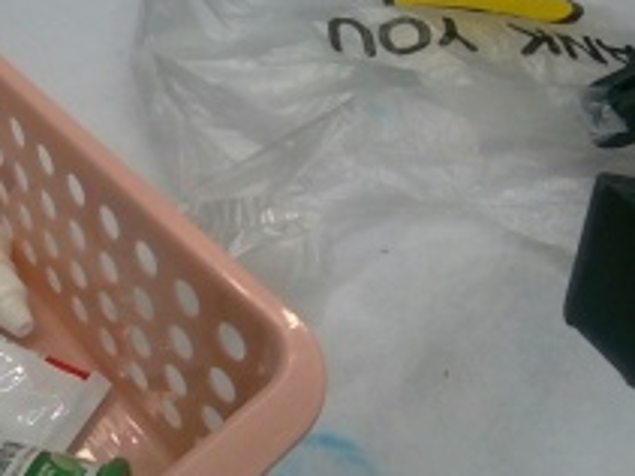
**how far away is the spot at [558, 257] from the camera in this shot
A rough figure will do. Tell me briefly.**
About 28 centimetres.

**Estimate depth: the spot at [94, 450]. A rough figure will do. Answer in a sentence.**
The camera is 18 centimetres from the spot at [94, 450].

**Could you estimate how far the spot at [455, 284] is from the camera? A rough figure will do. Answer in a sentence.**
The depth is 26 centimetres.

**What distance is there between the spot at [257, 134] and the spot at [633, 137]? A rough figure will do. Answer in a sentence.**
My estimate is 17 centimetres.

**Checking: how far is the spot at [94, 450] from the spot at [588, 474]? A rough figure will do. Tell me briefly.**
Close to 15 centimetres.

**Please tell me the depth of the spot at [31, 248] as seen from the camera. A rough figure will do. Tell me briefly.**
Estimated at 20 centimetres.

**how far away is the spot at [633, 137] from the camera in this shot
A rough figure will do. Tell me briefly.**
Maybe 31 centimetres.

